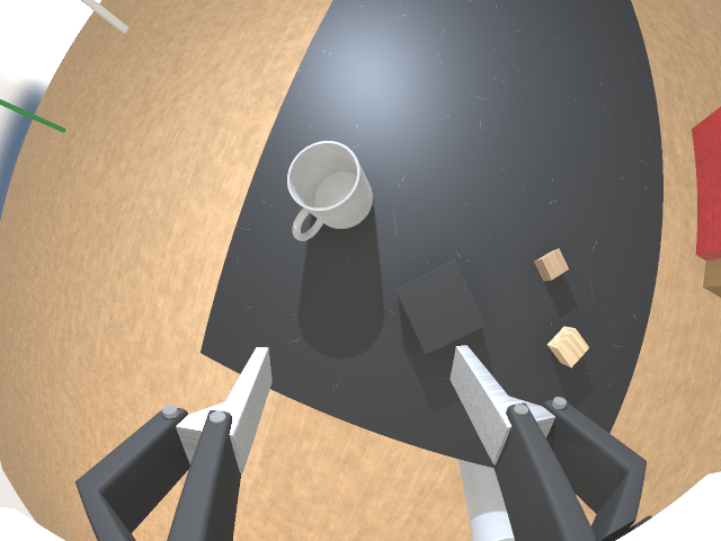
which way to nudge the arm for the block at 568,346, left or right right
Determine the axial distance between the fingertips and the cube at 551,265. 22.0 cm
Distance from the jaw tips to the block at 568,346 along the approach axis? 17.4 cm
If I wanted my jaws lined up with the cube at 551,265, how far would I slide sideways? right by 25.4 cm
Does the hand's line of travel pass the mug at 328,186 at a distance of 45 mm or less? no
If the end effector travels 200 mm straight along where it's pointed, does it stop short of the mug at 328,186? yes
